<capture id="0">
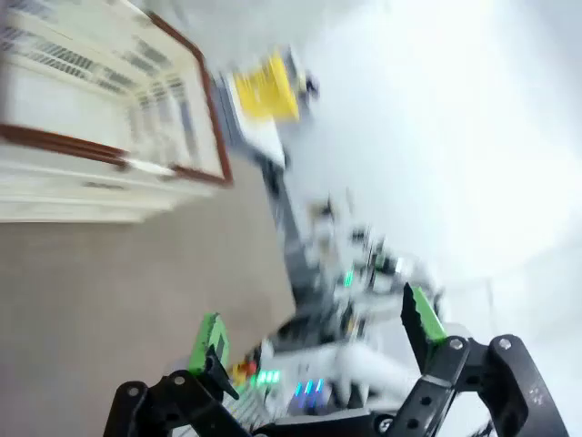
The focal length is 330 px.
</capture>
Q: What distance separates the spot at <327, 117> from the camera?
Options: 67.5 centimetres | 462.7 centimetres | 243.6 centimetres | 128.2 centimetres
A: 462.7 centimetres
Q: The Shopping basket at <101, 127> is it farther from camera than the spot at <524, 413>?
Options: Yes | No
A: Yes
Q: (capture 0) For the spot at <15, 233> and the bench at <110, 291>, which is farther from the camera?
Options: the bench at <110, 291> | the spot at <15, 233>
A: the bench at <110, 291>
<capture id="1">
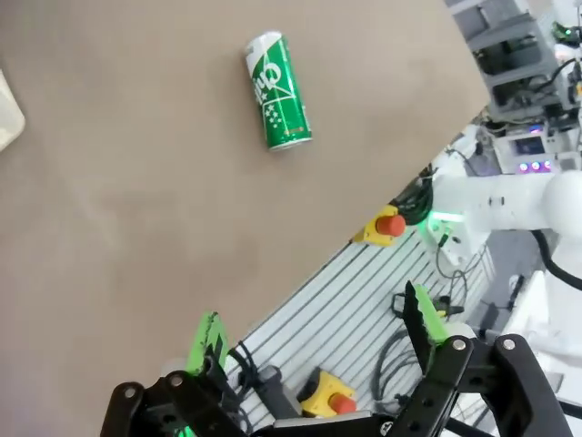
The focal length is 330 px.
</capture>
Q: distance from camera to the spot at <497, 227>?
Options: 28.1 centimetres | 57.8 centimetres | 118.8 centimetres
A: 57.8 centimetres
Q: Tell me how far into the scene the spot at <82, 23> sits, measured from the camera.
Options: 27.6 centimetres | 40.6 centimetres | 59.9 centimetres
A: 27.6 centimetres
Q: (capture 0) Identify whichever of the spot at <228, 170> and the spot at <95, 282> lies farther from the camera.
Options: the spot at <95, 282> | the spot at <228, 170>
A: the spot at <228, 170>
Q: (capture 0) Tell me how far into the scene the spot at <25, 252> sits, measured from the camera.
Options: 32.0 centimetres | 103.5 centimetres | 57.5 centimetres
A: 32.0 centimetres
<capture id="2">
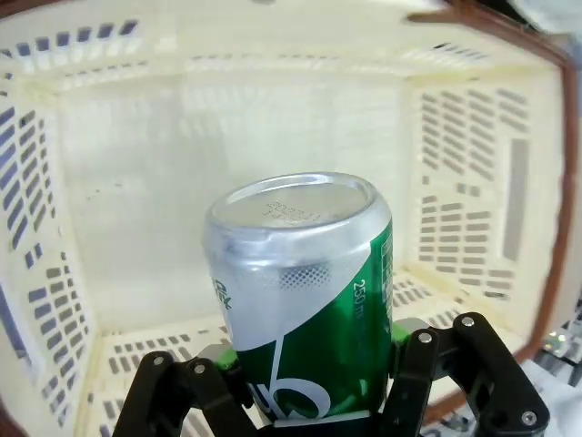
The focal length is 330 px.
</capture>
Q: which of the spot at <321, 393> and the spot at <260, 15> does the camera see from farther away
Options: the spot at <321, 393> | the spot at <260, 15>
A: the spot at <260, 15>
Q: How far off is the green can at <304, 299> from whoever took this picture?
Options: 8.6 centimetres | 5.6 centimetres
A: 8.6 centimetres
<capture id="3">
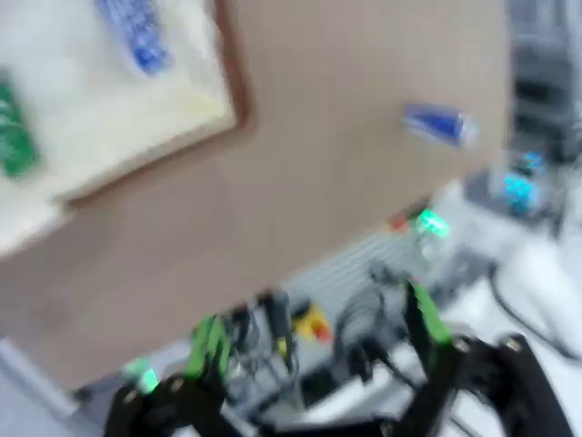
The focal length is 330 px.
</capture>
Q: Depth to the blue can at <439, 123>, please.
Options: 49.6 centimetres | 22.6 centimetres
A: 49.6 centimetres
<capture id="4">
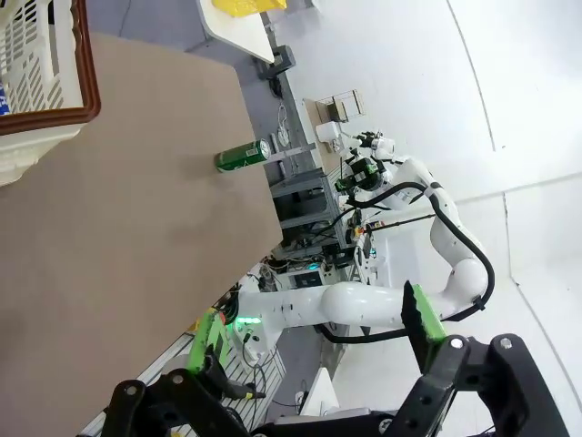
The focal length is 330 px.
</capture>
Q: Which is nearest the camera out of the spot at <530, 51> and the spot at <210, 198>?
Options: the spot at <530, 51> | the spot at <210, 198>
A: the spot at <210, 198>
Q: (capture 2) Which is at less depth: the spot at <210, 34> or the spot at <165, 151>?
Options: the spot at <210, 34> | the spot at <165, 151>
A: the spot at <210, 34>
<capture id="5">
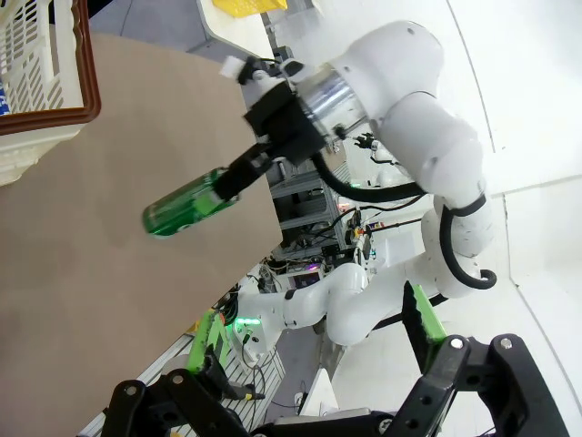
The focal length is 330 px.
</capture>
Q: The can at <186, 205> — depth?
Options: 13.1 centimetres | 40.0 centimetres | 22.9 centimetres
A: 40.0 centimetres
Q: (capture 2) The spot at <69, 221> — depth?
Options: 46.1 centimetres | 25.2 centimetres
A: 25.2 centimetres
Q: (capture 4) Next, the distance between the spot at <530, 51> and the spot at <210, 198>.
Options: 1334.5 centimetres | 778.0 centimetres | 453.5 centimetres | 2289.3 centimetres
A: 453.5 centimetres
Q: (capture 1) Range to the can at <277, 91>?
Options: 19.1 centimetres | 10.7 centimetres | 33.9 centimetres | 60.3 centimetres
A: 33.9 centimetres
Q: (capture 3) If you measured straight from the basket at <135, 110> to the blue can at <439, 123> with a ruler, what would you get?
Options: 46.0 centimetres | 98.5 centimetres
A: 46.0 centimetres
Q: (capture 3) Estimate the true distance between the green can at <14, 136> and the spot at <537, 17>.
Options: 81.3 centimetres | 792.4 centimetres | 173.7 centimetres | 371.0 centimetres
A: 371.0 centimetres
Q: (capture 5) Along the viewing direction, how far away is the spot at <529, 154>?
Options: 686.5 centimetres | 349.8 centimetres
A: 349.8 centimetres
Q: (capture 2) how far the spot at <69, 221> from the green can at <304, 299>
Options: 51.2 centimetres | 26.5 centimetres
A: 26.5 centimetres
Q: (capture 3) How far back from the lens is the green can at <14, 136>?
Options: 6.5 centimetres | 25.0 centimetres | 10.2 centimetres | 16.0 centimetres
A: 25.0 centimetres
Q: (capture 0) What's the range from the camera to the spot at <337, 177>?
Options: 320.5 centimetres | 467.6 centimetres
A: 467.6 centimetres
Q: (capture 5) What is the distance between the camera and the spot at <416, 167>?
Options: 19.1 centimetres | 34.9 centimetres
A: 34.9 centimetres
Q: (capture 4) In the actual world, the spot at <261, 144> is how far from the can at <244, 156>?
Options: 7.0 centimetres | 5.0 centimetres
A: 5.0 centimetres
